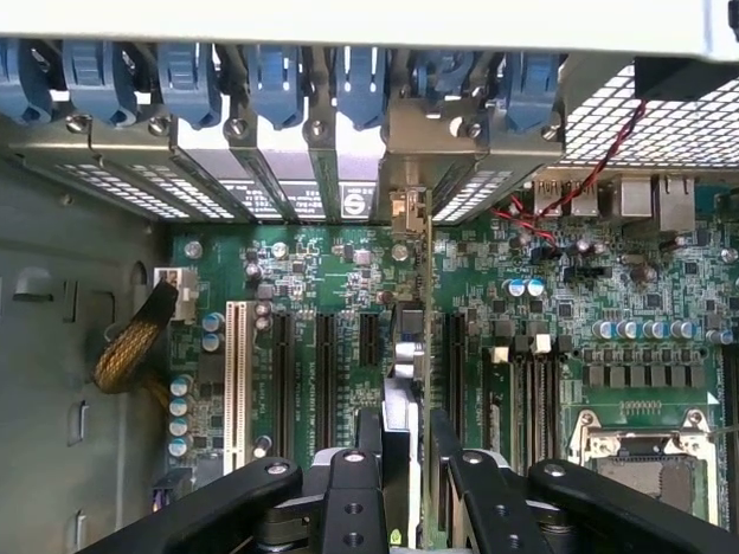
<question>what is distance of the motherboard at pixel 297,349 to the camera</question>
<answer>22.4 centimeters.</answer>
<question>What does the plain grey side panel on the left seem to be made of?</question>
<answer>It seems to be made of sheet metal.</answer>
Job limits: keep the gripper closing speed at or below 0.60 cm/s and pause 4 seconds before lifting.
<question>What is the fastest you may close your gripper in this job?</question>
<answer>I may close it at up to 0.60 cm/s.</answer>
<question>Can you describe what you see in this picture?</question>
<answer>My black gripper is reaching into an open computer case, around an upright card on a green circuit board with expansion slots, blue clips along the top and red and black wires at the upper right.</answer>
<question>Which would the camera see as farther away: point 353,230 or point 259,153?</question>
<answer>Point 353,230.</answer>
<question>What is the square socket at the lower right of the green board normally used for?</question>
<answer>Holding a processor</answer>
